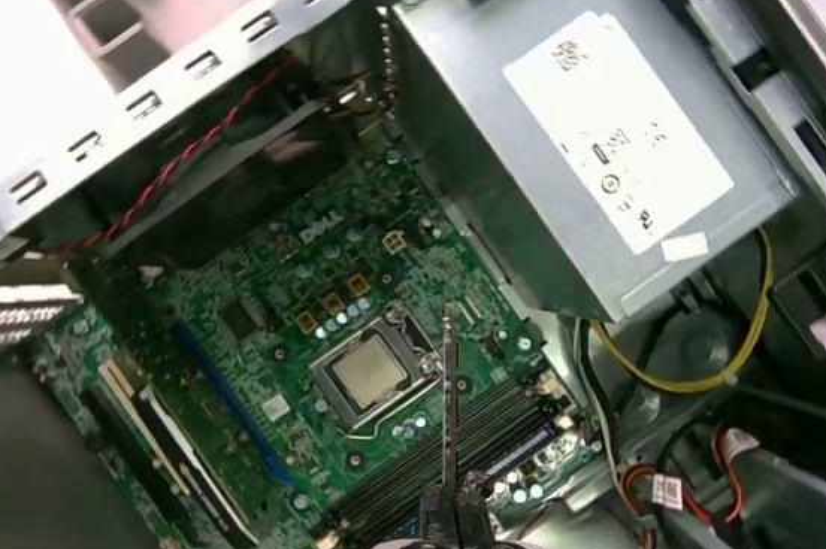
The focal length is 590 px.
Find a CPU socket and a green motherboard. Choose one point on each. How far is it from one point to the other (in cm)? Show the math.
CPU socket: pixel (374, 372), depth ≈ 33.7 cm
Green motherboard: pixel (254, 394), depth ≈ 34.2 cm
Offset across the image ≈ 7.1 cm
Depth offset = 34.2 - 33.7 = 0.5 cm
Total distance = sqrt(offset across the image^2 + depth offset^2) = sqrt(7.1^2 + 0.5^2) = 7.1 cm
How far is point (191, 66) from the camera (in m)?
0.185
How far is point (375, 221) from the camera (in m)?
0.344
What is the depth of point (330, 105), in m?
0.284
